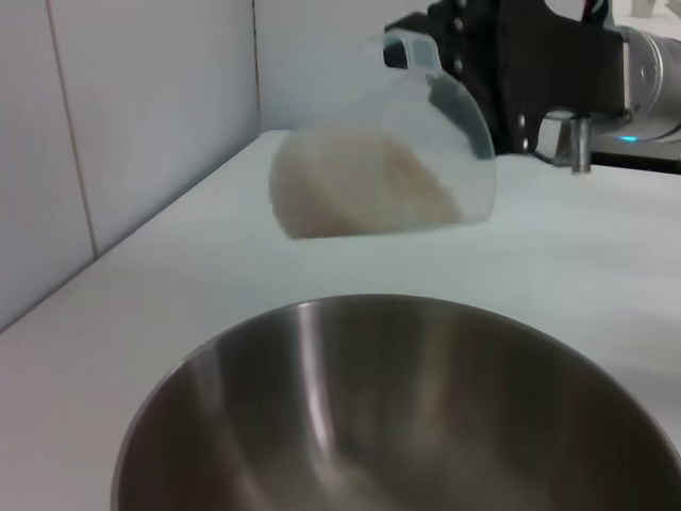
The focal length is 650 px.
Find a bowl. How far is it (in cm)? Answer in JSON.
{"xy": [342, 404], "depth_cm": 35.6}
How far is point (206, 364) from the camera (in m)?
0.30
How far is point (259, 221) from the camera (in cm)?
63.3
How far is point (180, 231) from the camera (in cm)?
61.4
